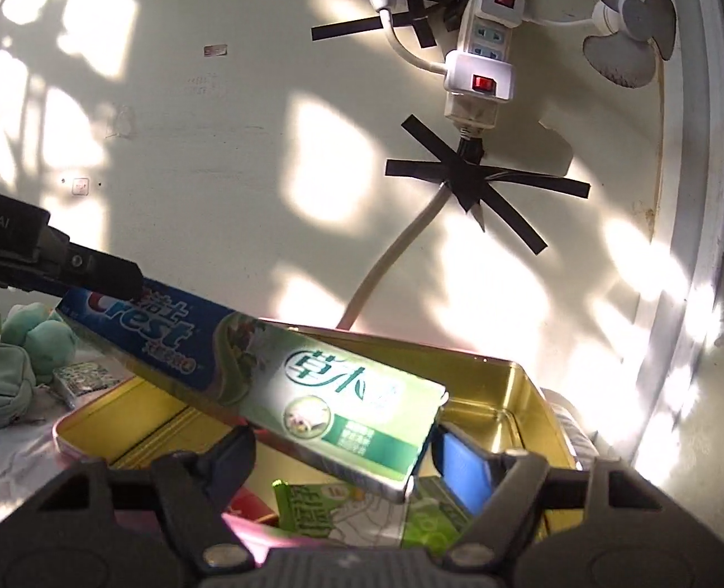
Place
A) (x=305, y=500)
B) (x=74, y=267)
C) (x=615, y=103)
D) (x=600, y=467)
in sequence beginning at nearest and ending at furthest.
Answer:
(x=600, y=467) → (x=74, y=267) → (x=305, y=500) → (x=615, y=103)

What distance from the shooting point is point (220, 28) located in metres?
0.427

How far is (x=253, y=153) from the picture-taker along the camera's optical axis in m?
0.460

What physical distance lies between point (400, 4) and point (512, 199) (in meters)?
0.272

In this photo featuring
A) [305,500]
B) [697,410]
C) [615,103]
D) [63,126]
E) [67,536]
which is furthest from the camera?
[63,126]

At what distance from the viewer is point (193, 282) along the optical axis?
0.499m

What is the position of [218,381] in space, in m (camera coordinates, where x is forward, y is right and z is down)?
(0.141, -0.052, 0.031)

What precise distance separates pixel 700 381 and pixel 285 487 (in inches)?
18.45

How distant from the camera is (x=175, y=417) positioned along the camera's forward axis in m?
0.326

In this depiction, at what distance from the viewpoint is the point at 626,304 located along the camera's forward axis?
1.505ft

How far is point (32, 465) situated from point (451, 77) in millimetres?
501

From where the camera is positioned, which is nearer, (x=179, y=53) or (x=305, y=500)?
(x=305, y=500)

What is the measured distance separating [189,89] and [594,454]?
24.73 inches

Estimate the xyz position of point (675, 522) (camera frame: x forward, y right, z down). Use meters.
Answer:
(0.050, 0.058, 0.039)

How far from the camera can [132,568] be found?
44 mm

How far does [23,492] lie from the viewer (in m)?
0.198

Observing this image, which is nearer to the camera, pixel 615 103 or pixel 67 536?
pixel 67 536

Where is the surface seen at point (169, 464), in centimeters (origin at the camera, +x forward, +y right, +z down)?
(8.2, -4.4, 3.8)

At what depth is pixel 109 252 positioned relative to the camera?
1.641ft

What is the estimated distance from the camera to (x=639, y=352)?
0.437 metres

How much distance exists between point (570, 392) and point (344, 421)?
46.0cm

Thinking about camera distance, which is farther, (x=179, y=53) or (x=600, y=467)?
(x=179, y=53)

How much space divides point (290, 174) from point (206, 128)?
12.5 centimetres
